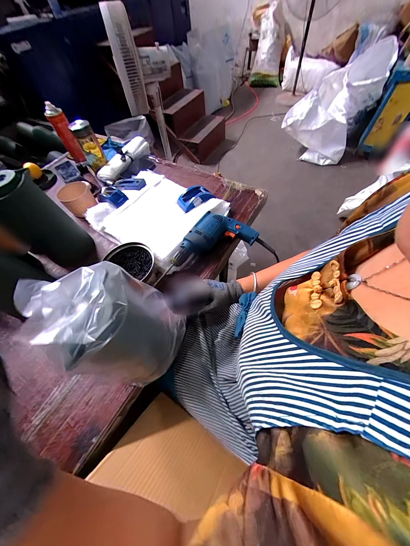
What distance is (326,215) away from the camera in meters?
1.54

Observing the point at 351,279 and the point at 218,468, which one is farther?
the point at 218,468

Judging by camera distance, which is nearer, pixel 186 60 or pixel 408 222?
pixel 408 222

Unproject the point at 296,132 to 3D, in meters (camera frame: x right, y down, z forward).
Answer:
(0.801, -1.233, 1.702)

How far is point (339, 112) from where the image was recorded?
177.3 cm

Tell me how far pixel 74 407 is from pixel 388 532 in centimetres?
52.3

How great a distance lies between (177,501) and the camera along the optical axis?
1.166 ft

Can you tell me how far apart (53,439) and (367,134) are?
271.3cm

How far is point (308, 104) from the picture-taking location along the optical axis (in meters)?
1.63

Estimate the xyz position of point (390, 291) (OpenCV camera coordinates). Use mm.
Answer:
(156, 15, 162)

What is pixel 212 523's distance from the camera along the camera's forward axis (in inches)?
5.78

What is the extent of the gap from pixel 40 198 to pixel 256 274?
0.60 meters

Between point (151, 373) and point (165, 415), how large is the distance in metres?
0.17

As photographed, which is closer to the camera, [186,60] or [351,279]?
[351,279]

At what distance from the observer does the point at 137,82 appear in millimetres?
992

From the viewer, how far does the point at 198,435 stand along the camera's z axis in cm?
45.9

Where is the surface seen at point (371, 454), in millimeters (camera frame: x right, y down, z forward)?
(90, 98, 104)

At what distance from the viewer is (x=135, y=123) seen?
6.577ft

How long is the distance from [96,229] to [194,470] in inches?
28.54

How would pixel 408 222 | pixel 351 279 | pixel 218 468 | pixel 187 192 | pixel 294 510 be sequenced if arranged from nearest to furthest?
pixel 408 222 < pixel 294 510 < pixel 351 279 < pixel 218 468 < pixel 187 192

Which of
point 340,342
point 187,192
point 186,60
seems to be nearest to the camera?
point 340,342

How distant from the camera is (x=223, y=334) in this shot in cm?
53.5

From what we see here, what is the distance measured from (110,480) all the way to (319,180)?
7.274 feet
